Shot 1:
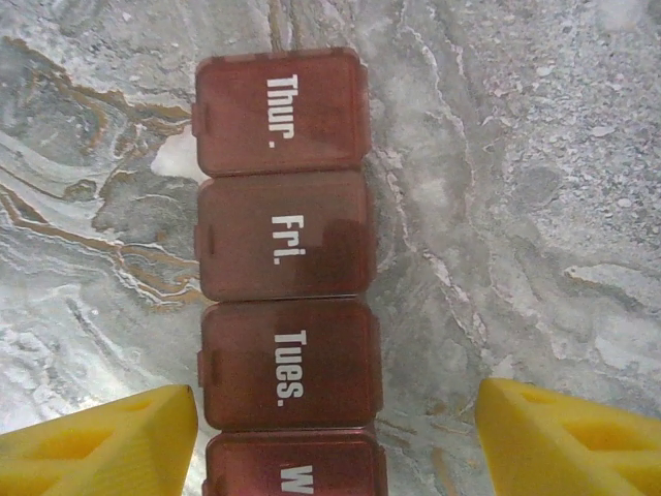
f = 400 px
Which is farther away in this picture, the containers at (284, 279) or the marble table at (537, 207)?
the marble table
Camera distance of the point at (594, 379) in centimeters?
around 10.6 centimeters
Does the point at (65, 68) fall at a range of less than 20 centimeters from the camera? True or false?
true
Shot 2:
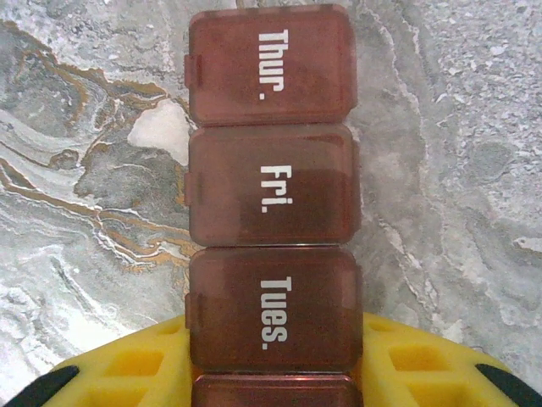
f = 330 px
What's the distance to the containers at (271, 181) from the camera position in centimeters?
around 7.5 centimeters
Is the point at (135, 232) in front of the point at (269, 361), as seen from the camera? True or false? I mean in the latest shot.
false
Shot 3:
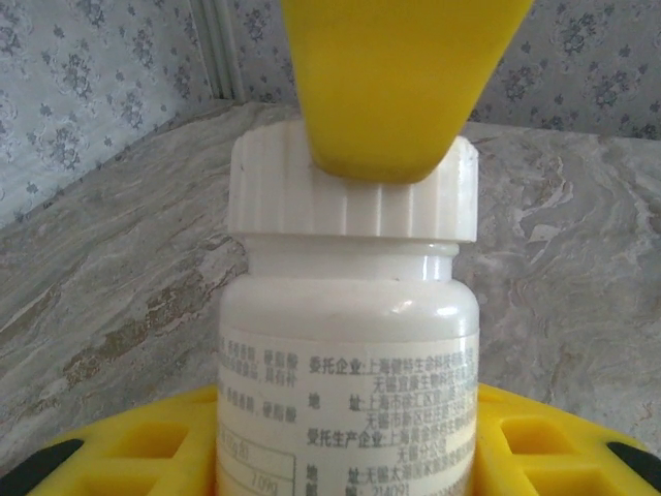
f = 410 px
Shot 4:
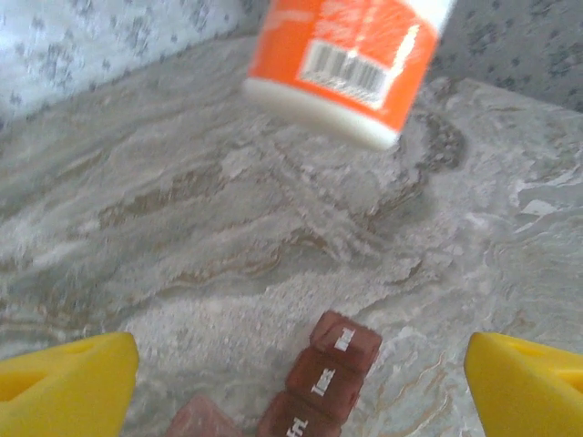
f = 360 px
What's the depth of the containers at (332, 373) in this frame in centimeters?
around 20.1 centimeters
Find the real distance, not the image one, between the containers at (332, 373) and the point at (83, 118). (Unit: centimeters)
around 39.0 centimeters
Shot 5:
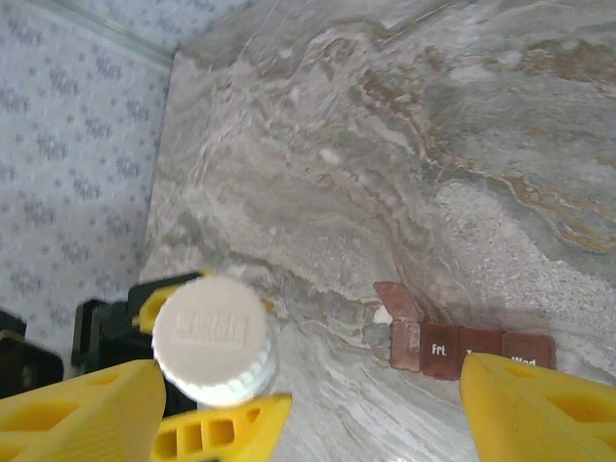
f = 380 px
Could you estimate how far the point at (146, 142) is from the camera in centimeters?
around 76.8 centimeters
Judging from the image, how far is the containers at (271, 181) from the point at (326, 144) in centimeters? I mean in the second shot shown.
around 1.5 centimeters
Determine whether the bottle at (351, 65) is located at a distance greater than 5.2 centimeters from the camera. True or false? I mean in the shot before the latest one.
true
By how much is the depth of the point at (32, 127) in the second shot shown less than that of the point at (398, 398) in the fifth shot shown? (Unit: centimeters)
21.3 centimeters
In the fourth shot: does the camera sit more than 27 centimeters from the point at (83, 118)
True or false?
true
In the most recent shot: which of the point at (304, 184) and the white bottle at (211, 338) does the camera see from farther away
the point at (304, 184)
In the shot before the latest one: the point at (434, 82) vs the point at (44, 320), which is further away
the point at (434, 82)
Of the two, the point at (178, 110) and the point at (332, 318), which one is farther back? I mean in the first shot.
the point at (178, 110)
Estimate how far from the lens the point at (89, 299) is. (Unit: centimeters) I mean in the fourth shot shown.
around 25.2 centimeters
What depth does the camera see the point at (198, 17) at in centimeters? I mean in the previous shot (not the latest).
around 55.1 centimeters
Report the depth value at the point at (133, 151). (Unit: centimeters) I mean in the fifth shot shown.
around 74.8 centimeters
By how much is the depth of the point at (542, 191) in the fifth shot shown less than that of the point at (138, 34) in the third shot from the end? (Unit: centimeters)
27.3 centimeters
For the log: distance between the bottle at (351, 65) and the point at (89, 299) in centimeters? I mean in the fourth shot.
around 25.3 centimeters
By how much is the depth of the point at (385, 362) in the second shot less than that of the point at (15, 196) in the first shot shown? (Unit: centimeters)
5.3 centimeters
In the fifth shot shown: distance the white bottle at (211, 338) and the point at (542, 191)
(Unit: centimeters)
around 25.0 centimeters
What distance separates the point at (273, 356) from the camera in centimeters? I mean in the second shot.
around 7.3 centimeters
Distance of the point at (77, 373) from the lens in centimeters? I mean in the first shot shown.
around 11.3 centimeters
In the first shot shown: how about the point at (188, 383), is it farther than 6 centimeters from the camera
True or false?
true
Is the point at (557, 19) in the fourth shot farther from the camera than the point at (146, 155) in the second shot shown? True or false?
true
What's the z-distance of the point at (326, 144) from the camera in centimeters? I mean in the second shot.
around 7.5 centimeters
